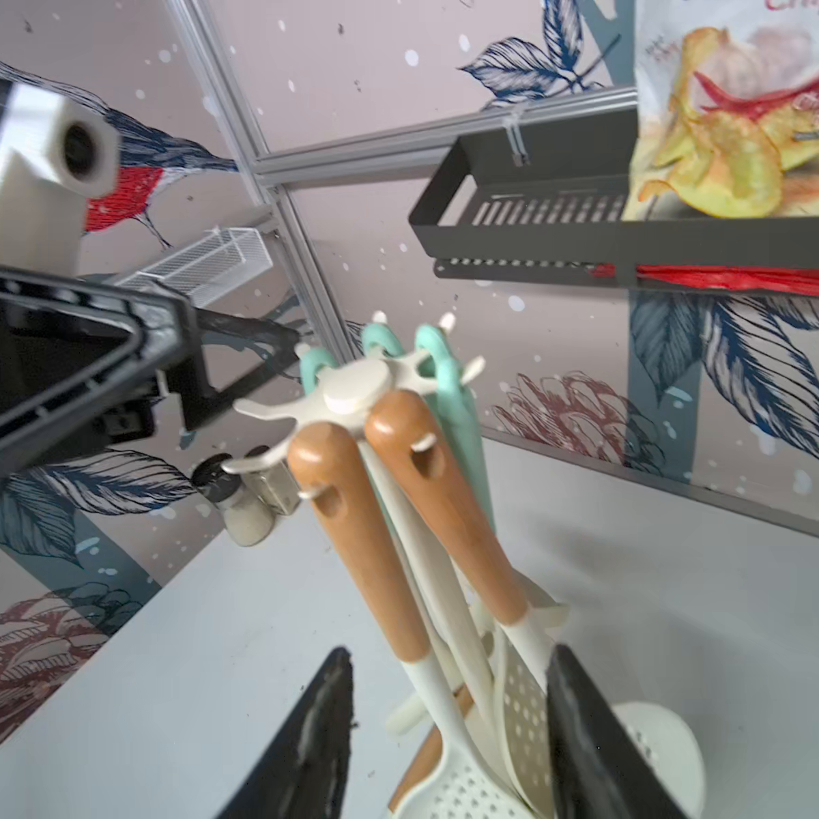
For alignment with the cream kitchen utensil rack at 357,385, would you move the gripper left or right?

Left.

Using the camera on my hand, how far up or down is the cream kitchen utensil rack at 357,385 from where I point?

1.7 centimeters up.

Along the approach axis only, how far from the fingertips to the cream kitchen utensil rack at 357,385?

About 9.5 centimeters.

